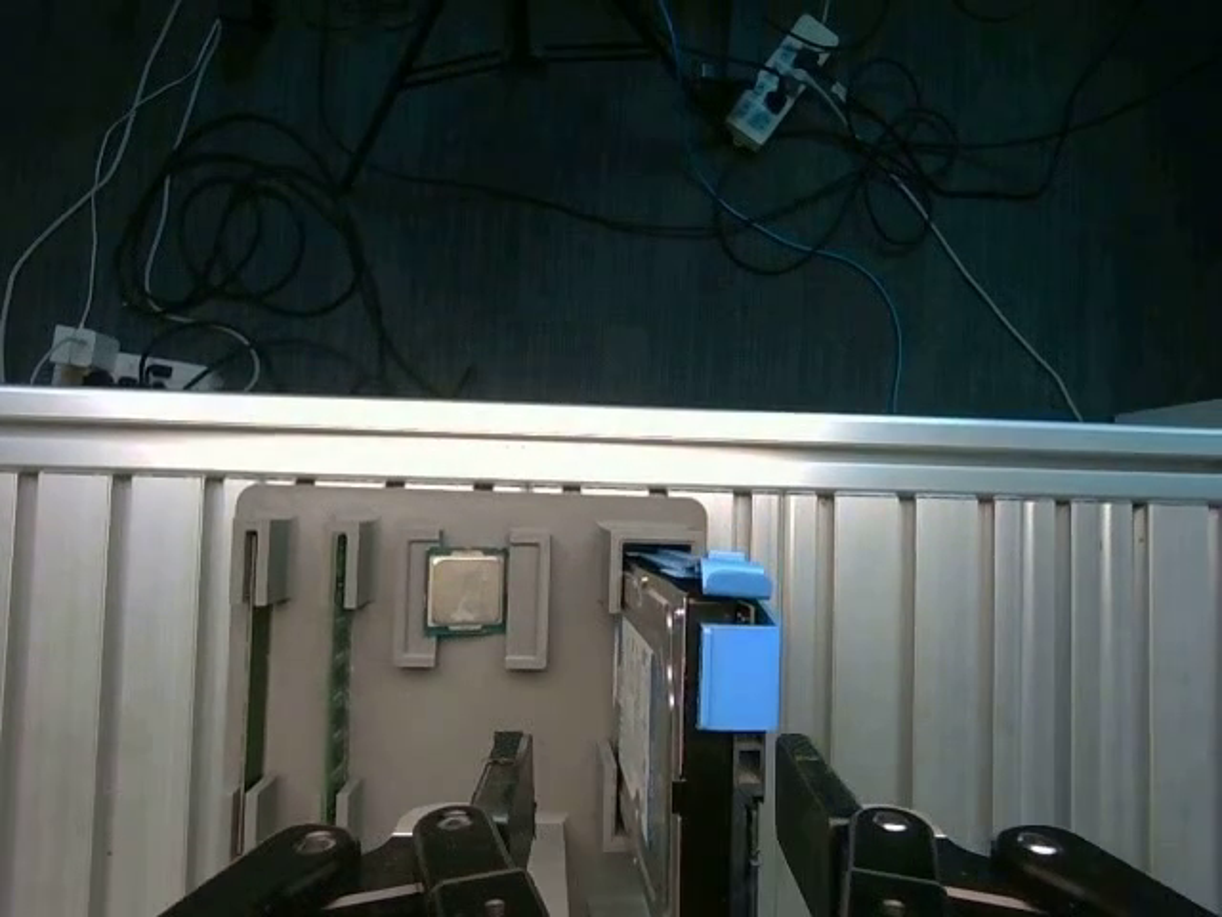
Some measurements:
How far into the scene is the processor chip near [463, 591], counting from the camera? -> About 32.2 cm from the camera.
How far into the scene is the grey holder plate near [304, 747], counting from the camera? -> About 32.2 cm from the camera.
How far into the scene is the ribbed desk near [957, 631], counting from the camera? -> About 35.5 cm from the camera.
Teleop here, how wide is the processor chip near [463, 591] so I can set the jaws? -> About 3.2 cm, judging by the image.
